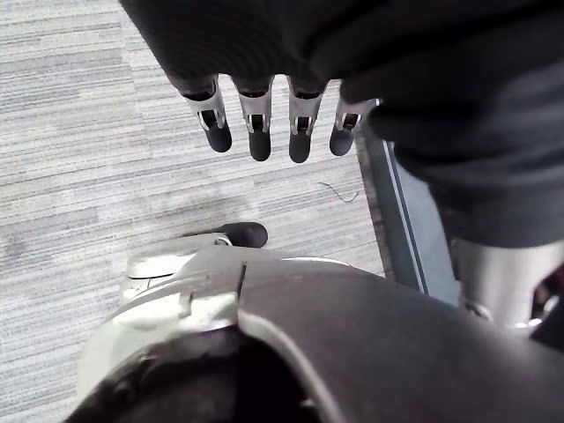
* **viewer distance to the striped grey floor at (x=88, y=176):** 52cm
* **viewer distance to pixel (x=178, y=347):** 9cm
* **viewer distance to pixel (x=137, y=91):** 55cm
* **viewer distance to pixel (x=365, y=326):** 8cm
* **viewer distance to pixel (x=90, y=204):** 52cm
